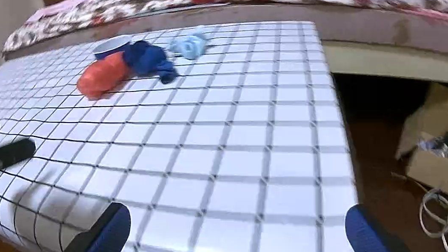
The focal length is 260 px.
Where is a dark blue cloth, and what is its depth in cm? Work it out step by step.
Location: (147, 59)
Endpoints: (143, 75), (156, 45)
Span in the image = sqrt((156 - 143)**2 + (75 - 45)**2) = 33 px
True span ~ 5.2 cm
Distance from the camera = focal length * true span / span in the image = 260 * 5.2 / 33 = 41.0 cm
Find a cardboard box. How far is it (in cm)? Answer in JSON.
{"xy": [445, 111], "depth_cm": 72.1}
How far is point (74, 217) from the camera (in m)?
0.205
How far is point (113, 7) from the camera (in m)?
0.651
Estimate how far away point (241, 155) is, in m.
0.245
